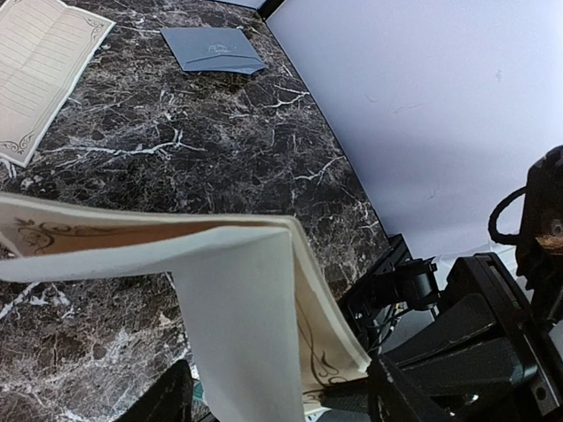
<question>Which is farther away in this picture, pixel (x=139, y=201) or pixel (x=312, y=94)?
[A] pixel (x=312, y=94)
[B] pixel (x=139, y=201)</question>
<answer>A</answer>
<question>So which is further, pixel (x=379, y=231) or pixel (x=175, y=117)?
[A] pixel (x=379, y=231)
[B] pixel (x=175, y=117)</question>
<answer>A</answer>
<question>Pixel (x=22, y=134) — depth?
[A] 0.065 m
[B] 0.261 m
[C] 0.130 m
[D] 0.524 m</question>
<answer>B</answer>
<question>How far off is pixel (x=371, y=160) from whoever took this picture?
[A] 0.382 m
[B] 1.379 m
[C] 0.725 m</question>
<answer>C</answer>
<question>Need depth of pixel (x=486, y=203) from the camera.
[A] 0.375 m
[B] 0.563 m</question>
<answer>B</answer>
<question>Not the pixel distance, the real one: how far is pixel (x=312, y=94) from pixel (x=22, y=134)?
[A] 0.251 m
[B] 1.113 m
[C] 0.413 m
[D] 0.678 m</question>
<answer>D</answer>
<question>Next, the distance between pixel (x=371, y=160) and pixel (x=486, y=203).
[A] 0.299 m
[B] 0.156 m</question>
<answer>A</answer>
